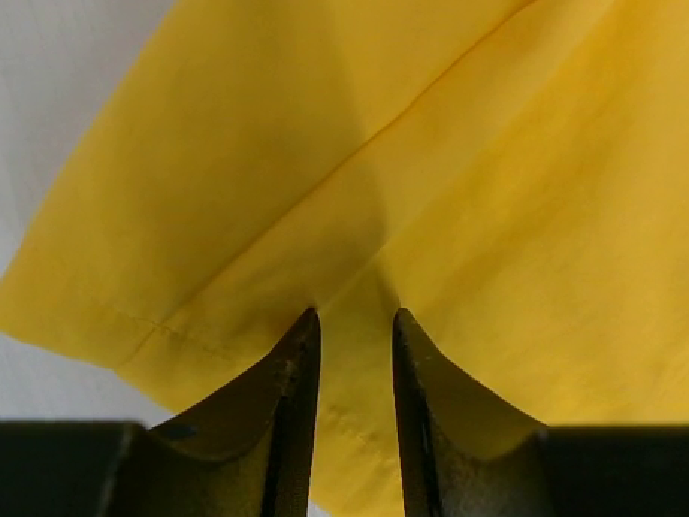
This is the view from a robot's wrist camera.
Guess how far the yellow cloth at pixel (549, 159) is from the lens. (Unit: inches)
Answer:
about 5.9 inches
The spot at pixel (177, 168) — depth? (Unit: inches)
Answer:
about 5.9 inches
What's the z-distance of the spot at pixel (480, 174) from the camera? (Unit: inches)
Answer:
about 6.0 inches
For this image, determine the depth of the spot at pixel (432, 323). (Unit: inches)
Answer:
about 6.3 inches
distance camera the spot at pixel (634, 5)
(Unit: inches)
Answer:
about 5.5 inches
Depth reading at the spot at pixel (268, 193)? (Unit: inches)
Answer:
about 6.0 inches
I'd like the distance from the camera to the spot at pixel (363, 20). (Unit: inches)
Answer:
about 5.5 inches
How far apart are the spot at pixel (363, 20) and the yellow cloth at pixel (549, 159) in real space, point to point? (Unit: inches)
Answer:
about 2.3 inches
